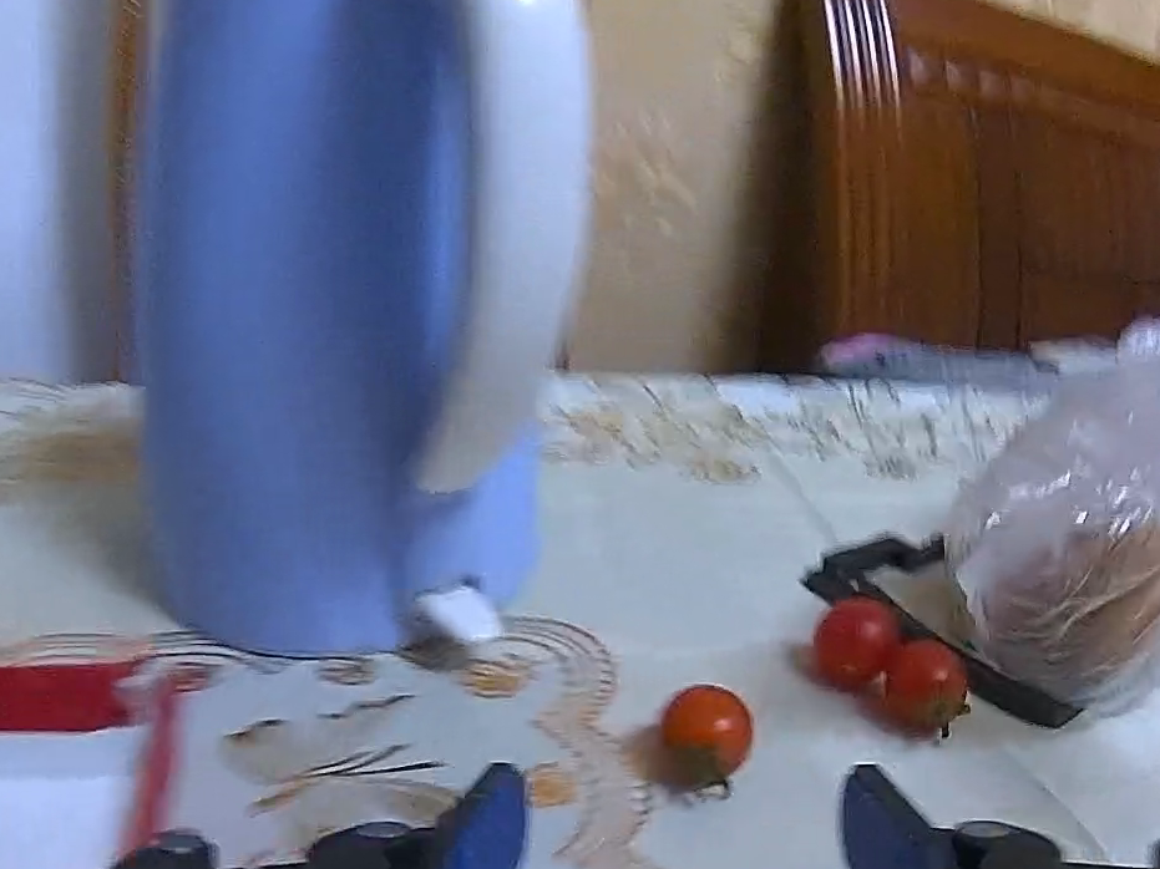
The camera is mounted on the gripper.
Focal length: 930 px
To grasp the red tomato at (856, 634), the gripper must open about 25 millimeters.
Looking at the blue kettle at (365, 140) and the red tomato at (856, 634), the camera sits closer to the blue kettle.
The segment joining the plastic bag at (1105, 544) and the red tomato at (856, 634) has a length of 87 millimeters.
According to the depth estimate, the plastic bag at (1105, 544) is 233 millimeters from the camera.
